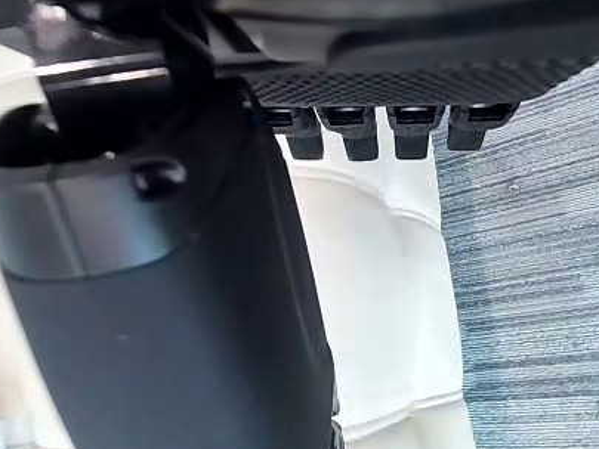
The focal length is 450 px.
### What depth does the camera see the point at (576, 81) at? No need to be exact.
59 cm

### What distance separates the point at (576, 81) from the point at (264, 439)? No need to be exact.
70 cm

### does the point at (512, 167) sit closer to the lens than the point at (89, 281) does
Nope

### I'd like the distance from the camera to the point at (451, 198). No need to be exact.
67 cm

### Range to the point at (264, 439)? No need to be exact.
7 cm

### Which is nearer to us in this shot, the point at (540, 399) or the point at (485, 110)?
The point at (485, 110)

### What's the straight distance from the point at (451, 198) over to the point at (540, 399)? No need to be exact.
31 cm

